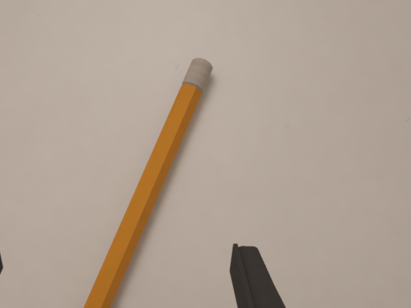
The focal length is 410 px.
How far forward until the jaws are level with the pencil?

Around 5.6 cm.

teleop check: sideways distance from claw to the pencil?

Right: 0.9 cm.

